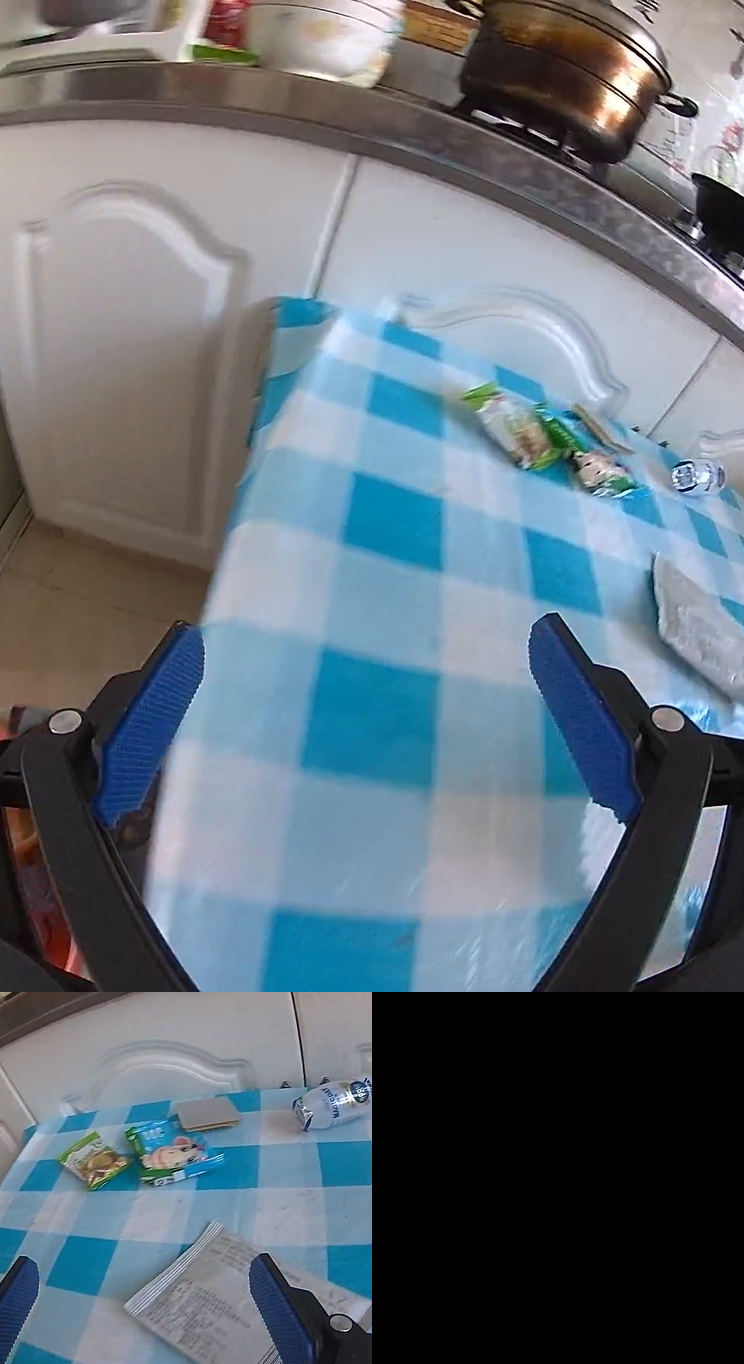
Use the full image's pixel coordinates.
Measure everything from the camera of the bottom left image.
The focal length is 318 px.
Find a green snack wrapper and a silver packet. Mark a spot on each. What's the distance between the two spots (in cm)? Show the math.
Green snack wrapper: pixel (93, 1160), depth ≈ 33.0 cm
Silver packet: pixel (211, 1308), depth ≈ 18.7 cm
Gap across the image ≈ 14.0 cm
Depth gap = 33.0 - 18.7 = 14.3 cm
Straight-line distance = √(gap across the image² + depth gap²) = √(14.0² + 14.3²) = 20.0 cm
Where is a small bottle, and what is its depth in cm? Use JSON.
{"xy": [336, 1103], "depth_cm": 24.9}
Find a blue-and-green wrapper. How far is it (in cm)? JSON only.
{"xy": [177, 1155], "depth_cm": 30.0}
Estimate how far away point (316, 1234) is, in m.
0.210
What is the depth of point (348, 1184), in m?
0.227
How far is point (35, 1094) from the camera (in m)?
0.457
